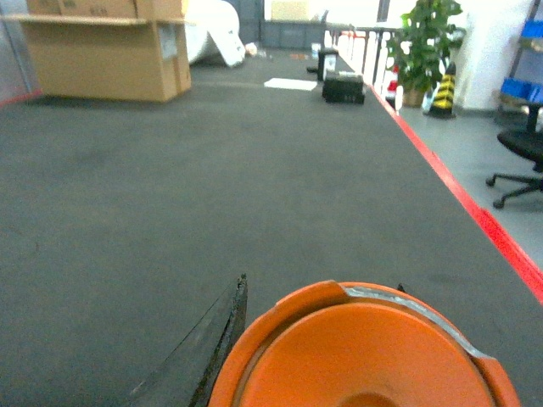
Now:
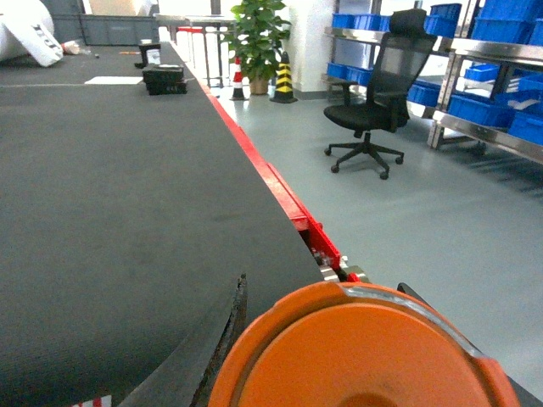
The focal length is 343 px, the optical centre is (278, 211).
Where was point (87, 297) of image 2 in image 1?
hidden
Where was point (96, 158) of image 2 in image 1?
[284, 168]
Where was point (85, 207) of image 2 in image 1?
[282, 226]
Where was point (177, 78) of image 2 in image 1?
[357, 87]
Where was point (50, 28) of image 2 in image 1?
[238, 31]
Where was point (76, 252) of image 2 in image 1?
[281, 284]
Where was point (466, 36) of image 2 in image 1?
out of view
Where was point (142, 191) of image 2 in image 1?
[337, 218]
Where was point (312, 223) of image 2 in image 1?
out of view
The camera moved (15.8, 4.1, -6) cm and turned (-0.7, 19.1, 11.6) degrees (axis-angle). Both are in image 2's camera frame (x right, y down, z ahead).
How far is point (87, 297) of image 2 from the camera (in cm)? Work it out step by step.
Match in image 1: hidden, so can't triangulate
Depth by eye ≈ 39.4 cm
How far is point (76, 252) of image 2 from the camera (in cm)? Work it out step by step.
Match in image 1: (281, 284)
Lens distortion: small
Corrected for the turn = (281, 284) rotated by (0.7, -19.1, -11.6) degrees = (179, 293)
Shift in x = 179 − 76 = 103 px
Pixels from centre = 179 − 278 = -99 px
Depth = (focal length × move right − pixels from centre × move ahead) ÷ shift = (343 × 15.8 − (-99) × (-6)) ÷ 103 = (5419.4 − 594) ÷ 103 = 4825.4 ÷ 103 = 46.8 cm
